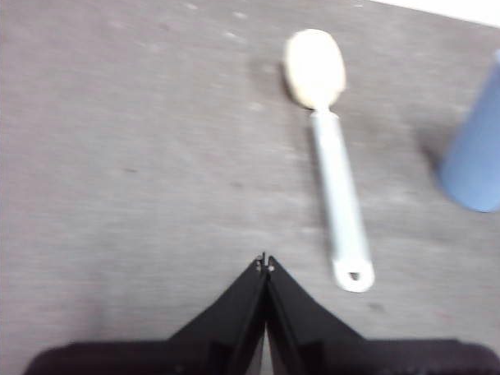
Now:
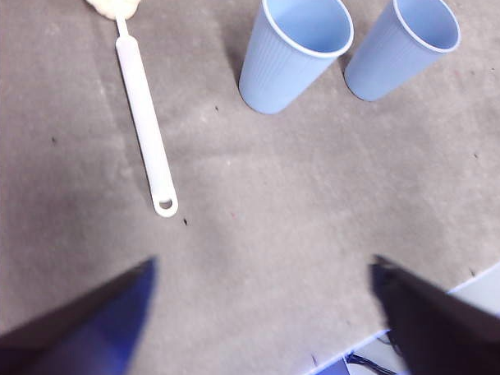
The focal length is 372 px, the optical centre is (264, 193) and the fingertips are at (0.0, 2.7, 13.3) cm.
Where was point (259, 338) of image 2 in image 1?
out of view
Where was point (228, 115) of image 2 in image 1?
[428, 202]
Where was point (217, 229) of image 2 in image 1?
[422, 330]
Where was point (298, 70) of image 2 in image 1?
out of view
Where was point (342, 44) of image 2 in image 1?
out of view
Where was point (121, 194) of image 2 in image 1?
[299, 251]
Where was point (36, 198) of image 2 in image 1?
[205, 232]
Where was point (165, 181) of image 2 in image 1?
[356, 251]
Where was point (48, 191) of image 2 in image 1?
[219, 227]
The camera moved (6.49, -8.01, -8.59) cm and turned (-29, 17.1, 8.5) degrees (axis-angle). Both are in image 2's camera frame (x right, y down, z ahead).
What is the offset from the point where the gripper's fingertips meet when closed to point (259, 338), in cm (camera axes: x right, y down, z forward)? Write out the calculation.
In image 1: out of view, so can't triangulate
Depth by eye ≈ 30.6 cm
Right of the camera ≈ -0.5 cm
Down from the camera ≈ 11.8 cm
Offset = (right, down, depth) - fingertips = (-0.5, 11.8, 30.6) - (0.0, 2.7, 13.3) = (-0.5, 9.1, 17.3) cm
Between the fingers? no
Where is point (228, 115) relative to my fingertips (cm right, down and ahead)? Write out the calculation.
In image 1: (428, 202)
Lens distortion: small
Without the rotation = (428, 202) rotated by (29, -17.1, -8.5) degrees = (304, -13)
Disparity in y = -13 - 115 = -128 px
Pixels from centre = -13 - 193 = -206 px
Depth = (focal length · move down - pixels from centre · move ahead) / disparity = (372 · (-8.01) - (-206) · (-8.59)) / (-128) = (-2979.72 - 1769.54) / (-128) = -4749.26 / (-128) = 37.1 cm
Right of the camera = (x - centre x) · depth / focal length = (228 - 264) · 37.1 / 372 = -3.6 cm
Down from the camera = (y - centre y) · depth / focal length = (115 - 193) · 37.1 / 372 = -7.8 cm
Offset = (right, down, depth) - fingertips = (-3.6, -7.8, 37.1) - (0.0, 2.7, 13.3) = (-3.6, -10.5, 23.8) cm
Between the fingers? no
